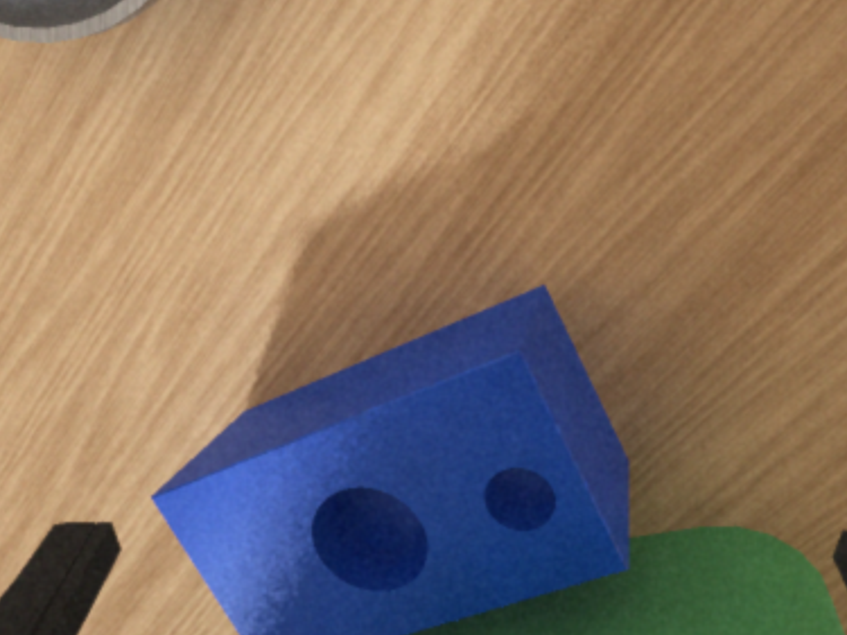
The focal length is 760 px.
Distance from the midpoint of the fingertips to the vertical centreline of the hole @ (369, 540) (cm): 4.8 centimeters
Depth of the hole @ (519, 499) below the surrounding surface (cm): 0.9 centimeters
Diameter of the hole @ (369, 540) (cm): 2.7 centimeters
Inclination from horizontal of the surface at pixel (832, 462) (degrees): 0 degrees
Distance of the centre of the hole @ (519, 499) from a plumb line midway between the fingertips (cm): 2.0 centimeters
